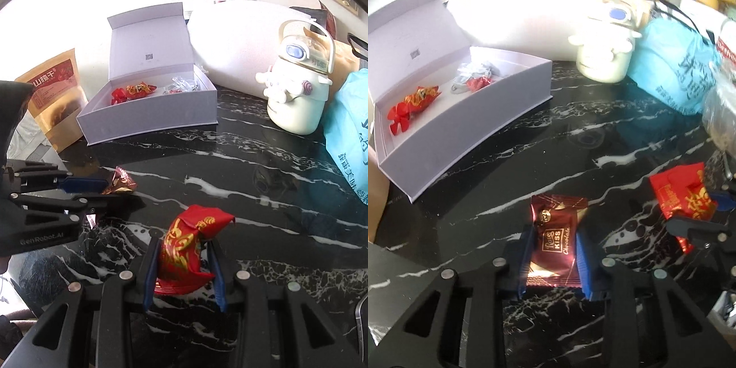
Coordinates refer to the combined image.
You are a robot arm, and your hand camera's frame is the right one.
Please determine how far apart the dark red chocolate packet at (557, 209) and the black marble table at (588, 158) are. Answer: As the crow flies, the dark red chocolate packet at (557, 209) to the black marble table at (588, 158) is 0.073m.
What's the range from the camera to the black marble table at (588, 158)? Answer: The depth of the black marble table at (588, 158) is 0.172m.
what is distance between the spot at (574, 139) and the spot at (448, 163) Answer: The real-world distance between the spot at (574, 139) and the spot at (448, 163) is approximately 0.137m.
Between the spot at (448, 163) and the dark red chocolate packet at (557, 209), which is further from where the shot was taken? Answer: Of the dark red chocolate packet at (557, 209) and the spot at (448, 163), the one farther from the camera is the spot at (448, 163).
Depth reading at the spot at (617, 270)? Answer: The spot at (617, 270) sits 0.070m from the camera.
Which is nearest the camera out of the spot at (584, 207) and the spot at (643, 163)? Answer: Between the spot at (643, 163) and the spot at (584, 207), the nearer to the camera turns out to be the spot at (584, 207).
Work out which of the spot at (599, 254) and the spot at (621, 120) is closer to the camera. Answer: Of the two, the spot at (599, 254) and the spot at (621, 120), the one nearest the camera is the spot at (599, 254).
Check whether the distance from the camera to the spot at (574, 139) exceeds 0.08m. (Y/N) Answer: Y.
